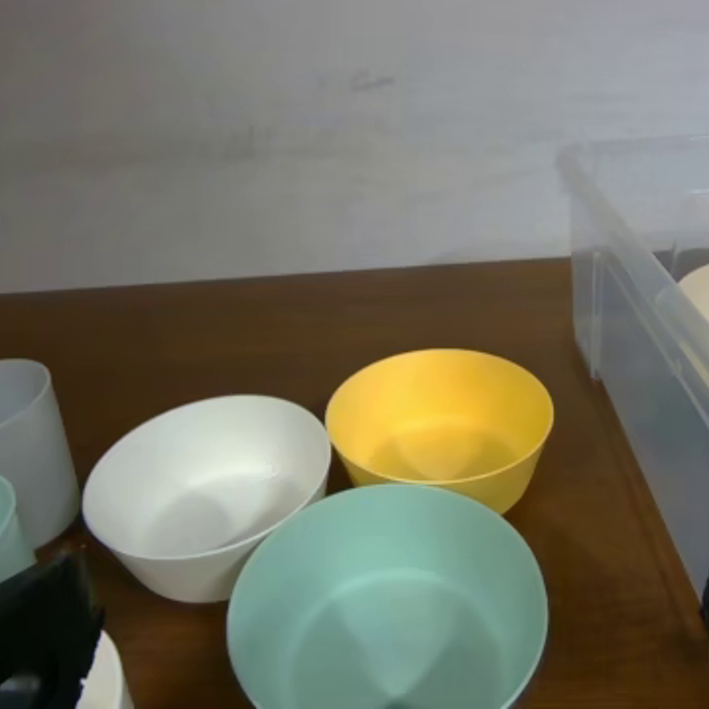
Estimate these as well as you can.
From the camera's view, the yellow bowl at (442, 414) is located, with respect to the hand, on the right.
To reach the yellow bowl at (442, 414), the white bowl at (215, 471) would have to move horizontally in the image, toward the right.
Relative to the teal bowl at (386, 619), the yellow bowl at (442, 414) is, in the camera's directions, 3.0 cm right, 7.9 cm up and 11.8 cm forward.
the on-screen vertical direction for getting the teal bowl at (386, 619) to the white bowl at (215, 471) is up
